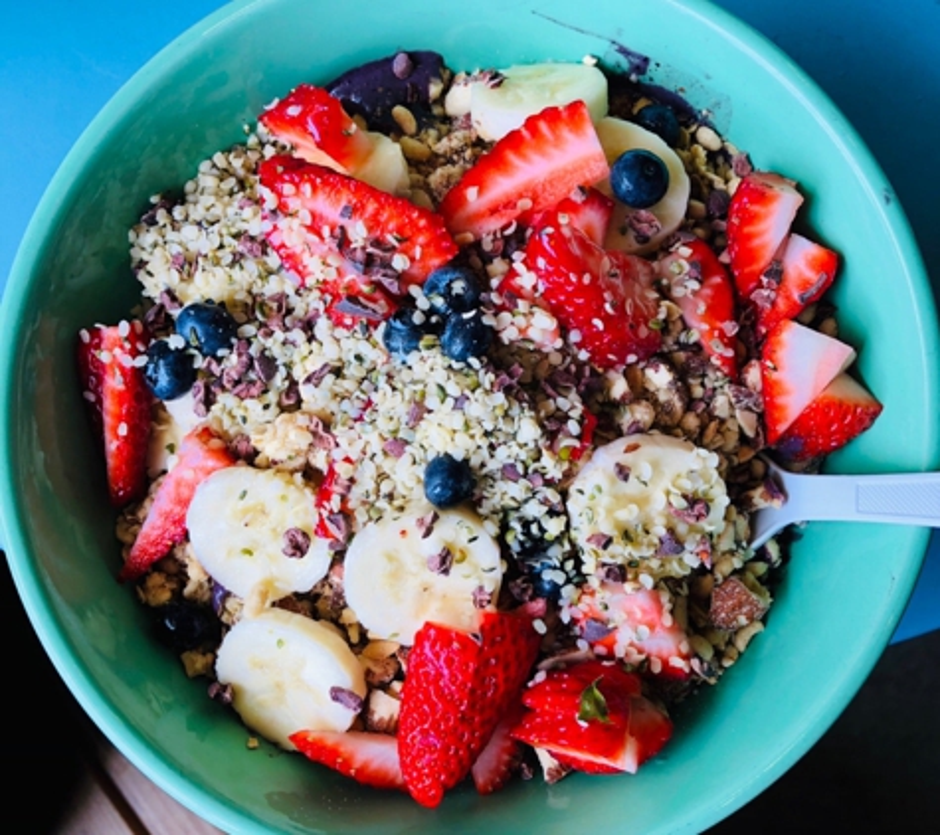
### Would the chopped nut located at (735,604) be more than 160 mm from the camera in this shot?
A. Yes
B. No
A. Yes

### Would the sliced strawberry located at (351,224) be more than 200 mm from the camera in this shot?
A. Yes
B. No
A. Yes

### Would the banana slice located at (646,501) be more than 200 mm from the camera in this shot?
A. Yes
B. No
A. Yes

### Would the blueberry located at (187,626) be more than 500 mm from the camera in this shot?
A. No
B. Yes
A. No

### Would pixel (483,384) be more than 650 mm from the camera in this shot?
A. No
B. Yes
A. No

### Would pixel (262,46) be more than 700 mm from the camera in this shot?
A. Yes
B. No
B. No

